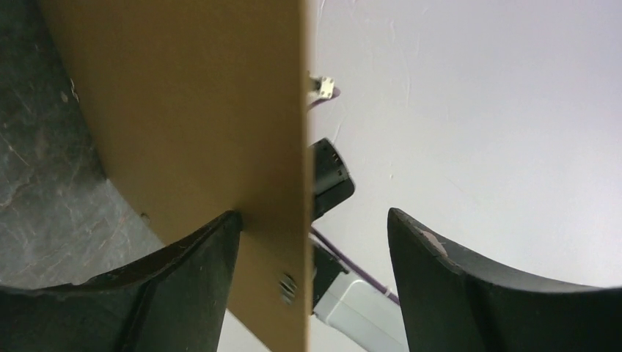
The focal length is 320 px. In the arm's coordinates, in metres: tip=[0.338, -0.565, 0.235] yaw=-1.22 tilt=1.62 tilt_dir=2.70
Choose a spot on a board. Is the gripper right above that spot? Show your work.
Board: pixel (190, 111)
Spot straight below the gripper: left of the picture
Offset right in the picture: about -0.006 m, ignoring height (the point only appears right of the landing spot because of the viewpoint)
Offset up in the picture: about -0.049 m
Picture right, in the arm's axes = (cos(yaw), sin(yaw)) = (cos(-1.22), sin(-1.22)) = (0.344, -0.939)
Picture up, in the arm's axes = (-sin(yaw), cos(yaw)) = (0.939, 0.344)
Move = offset right * picture right + offset up * picture up = -0.006 * (0.344, -0.939) + (-0.049) * (0.939, 0.344) = (-0.048, -0.011) m
Target = tip + move = (0.338, -0.565) + (-0.048, -0.011) = (0.290, -0.576) m
Length of the move = sqrt((-0.048)^2 + (-0.011)^2) = 0.049 m
Lined up (within 0.02 m)? 0.049 >= 0.02, so no
